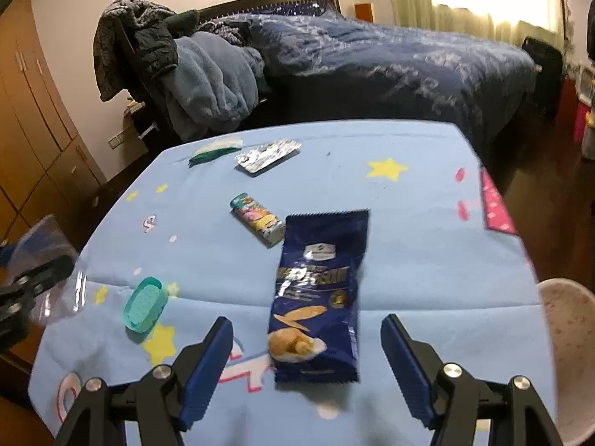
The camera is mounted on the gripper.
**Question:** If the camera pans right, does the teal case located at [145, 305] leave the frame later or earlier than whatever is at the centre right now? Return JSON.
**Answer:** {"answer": "earlier"}

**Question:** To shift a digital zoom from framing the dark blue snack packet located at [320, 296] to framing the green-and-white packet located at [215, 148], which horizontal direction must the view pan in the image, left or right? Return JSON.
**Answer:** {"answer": "left"}

